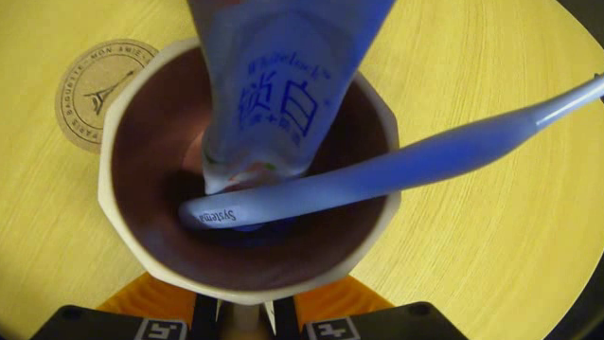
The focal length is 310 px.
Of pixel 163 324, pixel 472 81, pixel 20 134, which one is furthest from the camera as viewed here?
pixel 472 81

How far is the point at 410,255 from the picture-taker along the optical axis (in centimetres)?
19.5

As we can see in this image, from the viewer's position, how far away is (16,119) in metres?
0.157

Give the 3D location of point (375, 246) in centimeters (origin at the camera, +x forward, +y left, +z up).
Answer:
(19.2, -5.0, -5.8)

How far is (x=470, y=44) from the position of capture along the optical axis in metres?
0.225

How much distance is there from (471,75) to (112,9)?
0.312 m

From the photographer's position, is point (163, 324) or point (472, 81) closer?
point (163, 324)

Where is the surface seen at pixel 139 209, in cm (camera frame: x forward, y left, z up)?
(7.7, 4.4, -1.5)

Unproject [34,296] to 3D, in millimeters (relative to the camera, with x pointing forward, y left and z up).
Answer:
(148, 193, -133)

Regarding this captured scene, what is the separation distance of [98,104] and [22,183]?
0.097m

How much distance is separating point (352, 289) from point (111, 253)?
155 mm

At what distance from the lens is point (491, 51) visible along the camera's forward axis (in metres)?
0.229

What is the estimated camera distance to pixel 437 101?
0.211 metres

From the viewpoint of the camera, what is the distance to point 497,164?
0.703ft

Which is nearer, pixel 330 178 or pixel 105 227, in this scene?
pixel 330 178

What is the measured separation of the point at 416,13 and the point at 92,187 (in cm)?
29.9

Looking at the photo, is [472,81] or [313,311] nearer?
[313,311]

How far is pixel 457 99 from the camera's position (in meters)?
0.214

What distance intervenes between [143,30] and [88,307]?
0.242 metres

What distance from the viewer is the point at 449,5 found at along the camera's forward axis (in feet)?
0.747

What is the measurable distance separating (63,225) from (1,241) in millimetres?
77

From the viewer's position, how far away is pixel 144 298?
8.4 centimetres

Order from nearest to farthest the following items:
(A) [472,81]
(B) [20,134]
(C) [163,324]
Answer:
(C) [163,324]
(B) [20,134]
(A) [472,81]
